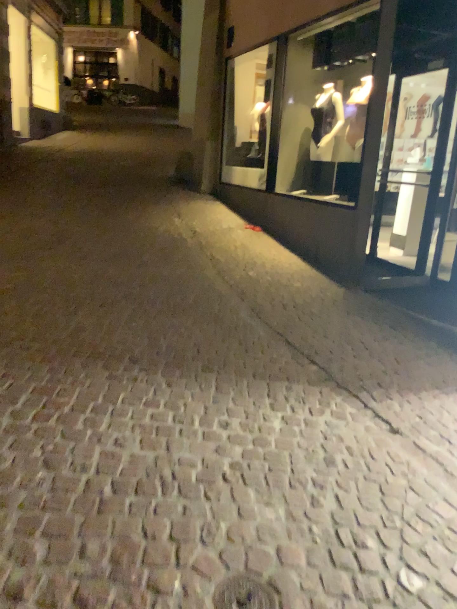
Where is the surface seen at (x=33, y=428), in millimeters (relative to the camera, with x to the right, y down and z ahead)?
(-828, 556, 2143)

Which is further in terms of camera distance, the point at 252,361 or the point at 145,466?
the point at 252,361

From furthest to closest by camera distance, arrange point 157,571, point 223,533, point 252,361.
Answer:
1. point 252,361
2. point 223,533
3. point 157,571

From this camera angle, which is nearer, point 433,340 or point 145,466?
point 145,466

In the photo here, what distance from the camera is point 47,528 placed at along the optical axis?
1656 millimetres

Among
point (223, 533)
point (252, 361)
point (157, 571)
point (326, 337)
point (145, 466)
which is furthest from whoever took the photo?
point (326, 337)

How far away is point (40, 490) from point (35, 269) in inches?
99.7

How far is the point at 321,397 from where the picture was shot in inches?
113

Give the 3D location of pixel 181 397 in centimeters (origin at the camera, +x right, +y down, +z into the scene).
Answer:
(-24, 52, 260)

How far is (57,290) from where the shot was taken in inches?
144

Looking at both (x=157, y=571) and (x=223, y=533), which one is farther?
(x=223, y=533)

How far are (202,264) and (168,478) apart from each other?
304cm

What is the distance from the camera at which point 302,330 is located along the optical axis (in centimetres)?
366

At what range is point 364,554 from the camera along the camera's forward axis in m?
1.77

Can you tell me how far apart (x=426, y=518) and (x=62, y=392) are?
5.60 feet

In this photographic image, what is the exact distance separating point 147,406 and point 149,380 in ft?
0.83

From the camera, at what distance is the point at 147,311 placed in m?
3.57

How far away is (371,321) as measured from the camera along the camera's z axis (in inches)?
156

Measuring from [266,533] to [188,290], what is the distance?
2.53 metres

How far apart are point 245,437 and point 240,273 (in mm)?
2520

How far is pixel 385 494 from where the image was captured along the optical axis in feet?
6.91

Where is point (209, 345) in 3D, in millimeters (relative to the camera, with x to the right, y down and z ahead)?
(-117, 304, 3240)

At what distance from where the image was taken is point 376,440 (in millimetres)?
2516
